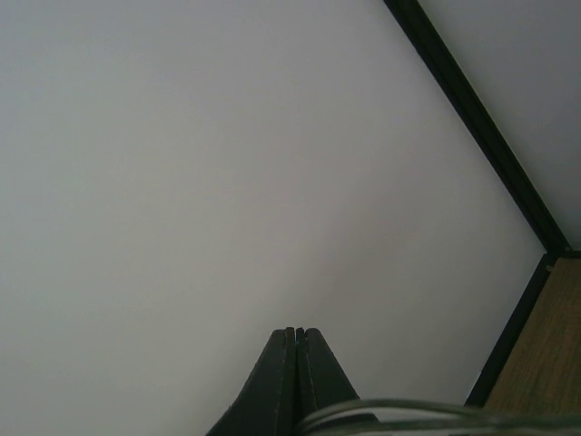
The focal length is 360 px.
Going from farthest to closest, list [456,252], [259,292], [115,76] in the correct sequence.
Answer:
[456,252] → [259,292] → [115,76]

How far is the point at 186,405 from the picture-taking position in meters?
0.41

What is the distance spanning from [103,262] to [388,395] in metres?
0.44

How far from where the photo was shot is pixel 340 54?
0.52 m

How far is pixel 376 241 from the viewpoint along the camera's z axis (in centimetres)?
53.5

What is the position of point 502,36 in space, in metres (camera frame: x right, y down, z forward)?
(0.304, -0.269, 0.513)

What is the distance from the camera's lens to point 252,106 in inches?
17.94

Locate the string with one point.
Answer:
[436,413]

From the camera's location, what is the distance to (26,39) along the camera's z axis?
1.159ft

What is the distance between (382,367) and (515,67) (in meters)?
0.49

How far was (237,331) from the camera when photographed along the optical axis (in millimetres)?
438

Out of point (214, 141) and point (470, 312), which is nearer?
point (214, 141)

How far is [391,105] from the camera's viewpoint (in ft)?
1.82

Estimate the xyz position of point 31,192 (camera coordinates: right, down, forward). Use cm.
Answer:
(-26.3, -2.9, 35.1)

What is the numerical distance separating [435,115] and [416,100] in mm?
47

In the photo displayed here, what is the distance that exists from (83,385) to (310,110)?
424 mm

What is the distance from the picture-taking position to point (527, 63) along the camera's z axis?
51.7 centimetres

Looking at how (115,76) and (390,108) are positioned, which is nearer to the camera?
(115,76)
